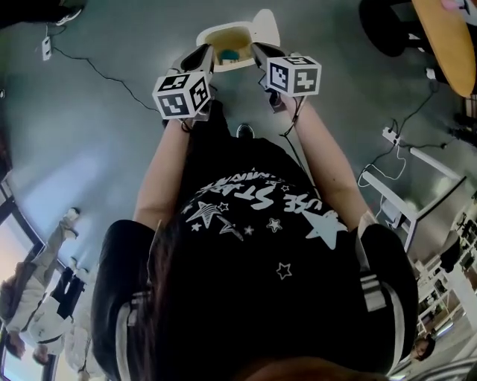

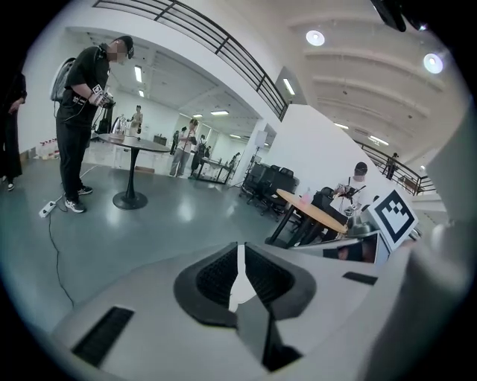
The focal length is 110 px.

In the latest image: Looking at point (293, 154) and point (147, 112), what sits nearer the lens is point (293, 154).
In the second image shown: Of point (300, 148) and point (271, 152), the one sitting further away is point (271, 152).
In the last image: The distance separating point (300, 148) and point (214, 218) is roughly 3.08 m.
